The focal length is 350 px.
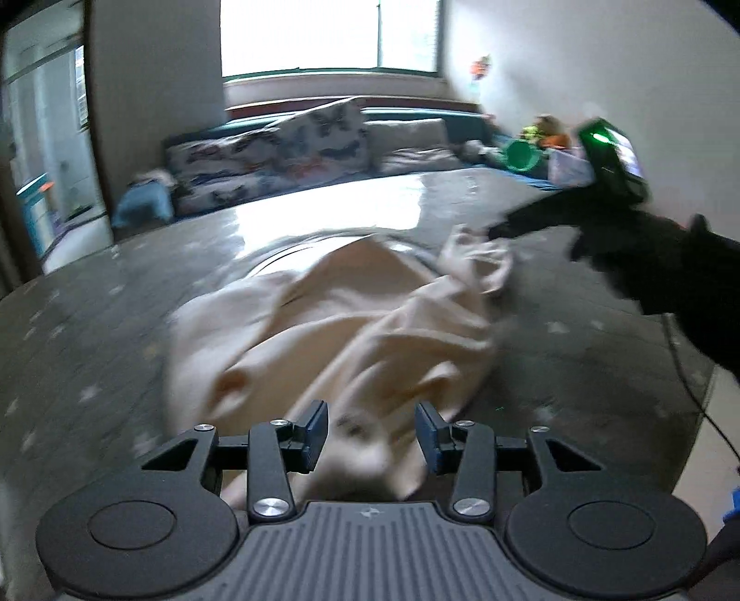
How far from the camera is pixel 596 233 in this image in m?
0.240

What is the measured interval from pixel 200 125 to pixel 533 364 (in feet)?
6.593

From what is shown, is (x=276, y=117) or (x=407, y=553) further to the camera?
(x=276, y=117)

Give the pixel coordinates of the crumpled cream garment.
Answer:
[333, 333]

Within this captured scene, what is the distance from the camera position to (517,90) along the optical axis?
6.532 feet

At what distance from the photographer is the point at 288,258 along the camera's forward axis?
1.395 feet

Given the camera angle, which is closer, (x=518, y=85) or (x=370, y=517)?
(x=370, y=517)

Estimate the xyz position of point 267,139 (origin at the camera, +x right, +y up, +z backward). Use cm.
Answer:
(-55.1, 96.8, -154.3)

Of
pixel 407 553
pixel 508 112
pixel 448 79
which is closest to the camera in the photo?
pixel 407 553

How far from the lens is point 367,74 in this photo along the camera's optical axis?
2234 mm

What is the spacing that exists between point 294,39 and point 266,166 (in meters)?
1.437

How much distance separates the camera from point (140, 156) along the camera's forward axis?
1.403 meters

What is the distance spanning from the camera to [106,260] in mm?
449

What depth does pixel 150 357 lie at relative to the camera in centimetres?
28.3

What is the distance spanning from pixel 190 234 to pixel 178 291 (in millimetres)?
189

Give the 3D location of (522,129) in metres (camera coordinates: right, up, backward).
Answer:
(1.136, 1.486, -2.126)

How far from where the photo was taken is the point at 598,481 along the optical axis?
6.1cm

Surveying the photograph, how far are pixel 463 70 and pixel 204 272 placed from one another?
120.99 inches
